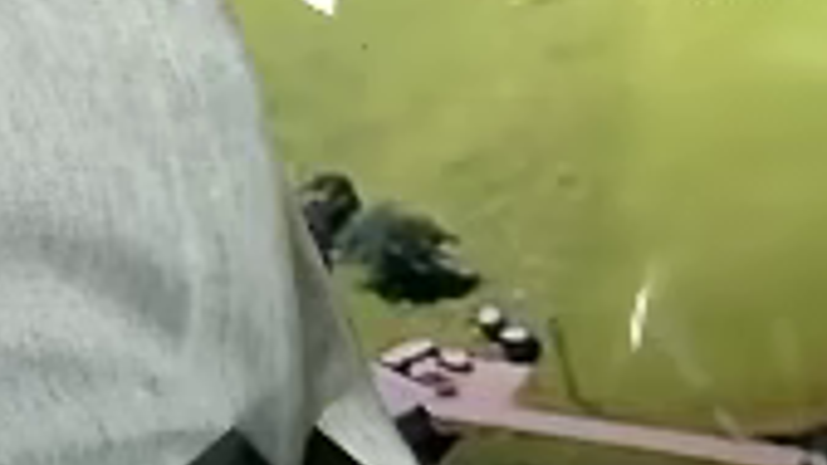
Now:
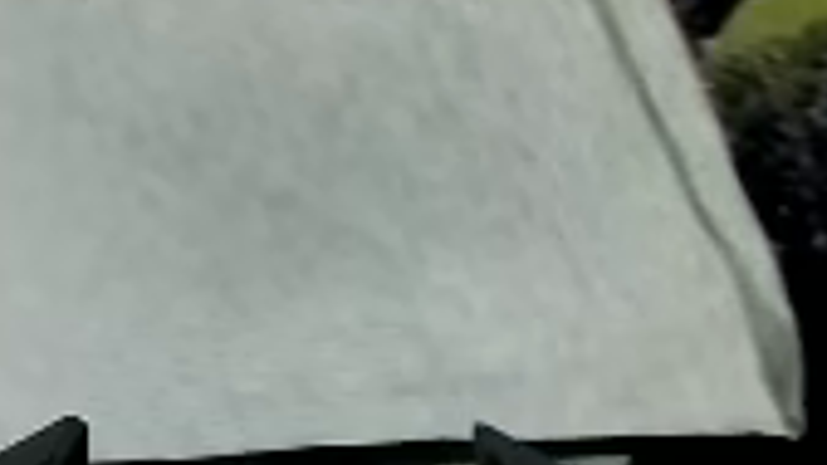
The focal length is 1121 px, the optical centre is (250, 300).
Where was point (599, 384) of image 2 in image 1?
out of view
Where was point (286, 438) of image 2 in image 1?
out of view
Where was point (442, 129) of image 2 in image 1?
out of view
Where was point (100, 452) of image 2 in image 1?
out of view
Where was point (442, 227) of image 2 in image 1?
out of view
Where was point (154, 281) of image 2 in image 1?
out of view
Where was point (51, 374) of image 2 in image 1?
out of view
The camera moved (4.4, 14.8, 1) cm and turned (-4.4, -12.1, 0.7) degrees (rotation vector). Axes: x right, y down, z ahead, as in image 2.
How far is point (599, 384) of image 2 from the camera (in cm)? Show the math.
In image 1: out of view, so can't triangulate
Depth ~ 25.5 cm
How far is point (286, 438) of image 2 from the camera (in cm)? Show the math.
In image 1: out of view, so can't triangulate
Depth ~ 31.7 cm
